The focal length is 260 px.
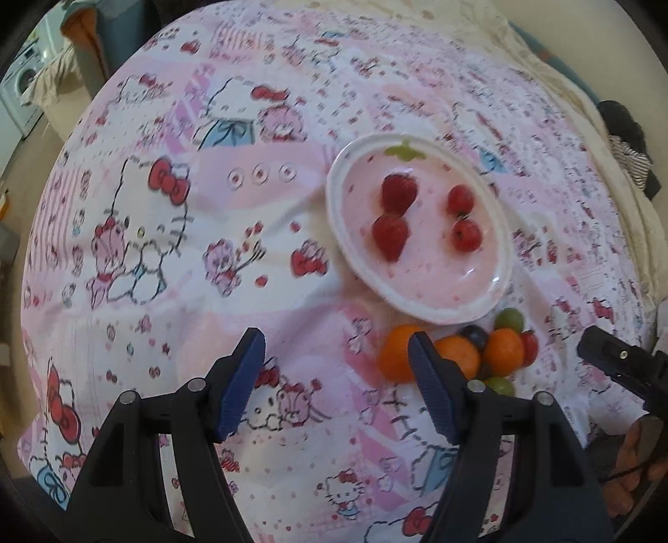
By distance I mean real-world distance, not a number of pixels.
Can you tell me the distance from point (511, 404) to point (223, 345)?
0.15m

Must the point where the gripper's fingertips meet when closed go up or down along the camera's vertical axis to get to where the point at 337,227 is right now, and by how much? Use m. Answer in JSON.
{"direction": "up", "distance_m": 0.065}

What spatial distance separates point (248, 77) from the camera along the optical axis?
0.787 ft

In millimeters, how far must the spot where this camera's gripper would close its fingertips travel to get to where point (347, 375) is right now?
57

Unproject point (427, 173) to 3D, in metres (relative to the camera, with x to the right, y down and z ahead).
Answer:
(0.101, -0.104, 0.258)

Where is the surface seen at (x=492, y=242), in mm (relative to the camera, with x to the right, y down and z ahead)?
(168, -28, 238)

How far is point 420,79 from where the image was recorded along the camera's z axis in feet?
1.07

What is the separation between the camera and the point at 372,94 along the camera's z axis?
0.28 meters

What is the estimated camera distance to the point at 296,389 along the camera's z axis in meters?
0.16

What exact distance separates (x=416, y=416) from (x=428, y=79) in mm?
472

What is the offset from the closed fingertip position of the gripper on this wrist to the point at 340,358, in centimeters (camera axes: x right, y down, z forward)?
(0.4, 2.9, 4.3)

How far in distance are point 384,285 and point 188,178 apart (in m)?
0.18

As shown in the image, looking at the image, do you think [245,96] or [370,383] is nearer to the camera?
[370,383]

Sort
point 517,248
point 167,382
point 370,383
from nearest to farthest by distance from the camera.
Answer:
point 167,382
point 370,383
point 517,248

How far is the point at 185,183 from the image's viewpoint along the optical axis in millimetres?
178

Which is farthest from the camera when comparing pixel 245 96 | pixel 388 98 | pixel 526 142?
pixel 526 142

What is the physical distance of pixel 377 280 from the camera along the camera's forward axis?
18.2 centimetres

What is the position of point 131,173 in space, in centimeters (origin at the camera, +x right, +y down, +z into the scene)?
(-17.6, -8.1, 15.8)

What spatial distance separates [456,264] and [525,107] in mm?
545

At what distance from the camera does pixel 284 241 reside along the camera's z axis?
0.19 m

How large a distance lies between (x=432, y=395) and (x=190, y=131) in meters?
0.27

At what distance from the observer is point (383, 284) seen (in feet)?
0.61

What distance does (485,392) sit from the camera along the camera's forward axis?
6.7 cm

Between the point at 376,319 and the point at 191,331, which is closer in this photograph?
the point at 191,331

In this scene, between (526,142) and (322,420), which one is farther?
(526,142)

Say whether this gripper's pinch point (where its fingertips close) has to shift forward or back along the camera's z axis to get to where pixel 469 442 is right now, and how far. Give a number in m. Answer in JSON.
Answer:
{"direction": "back", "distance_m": 0.082}

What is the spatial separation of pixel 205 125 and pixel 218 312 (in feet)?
0.59
